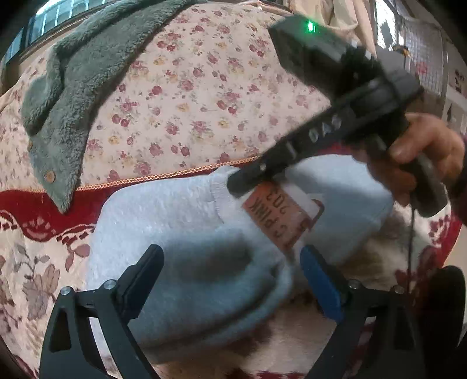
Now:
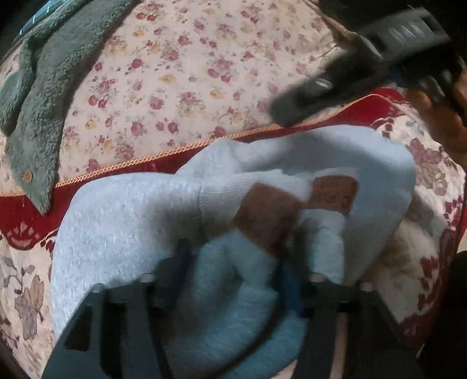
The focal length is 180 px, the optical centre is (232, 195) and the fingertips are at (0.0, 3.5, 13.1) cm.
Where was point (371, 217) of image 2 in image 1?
[342, 232]
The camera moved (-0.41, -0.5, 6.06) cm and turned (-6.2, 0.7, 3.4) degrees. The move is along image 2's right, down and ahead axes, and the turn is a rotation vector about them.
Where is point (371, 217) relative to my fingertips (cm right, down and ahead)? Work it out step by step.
Match in image 1: (342, 232)
Lens distortion: too large to triangulate
Depth by eye: about 14.9 cm
Right of the camera: about 14.9 cm
Down from the camera: about 2.4 cm
From the fingertips = (right, down, depth) - fingertips = (14.9, 2.4, 14.9) - (0.0, 3.5, 13.1) = (14.9, -1.1, 1.8) cm
Between the fingers? no
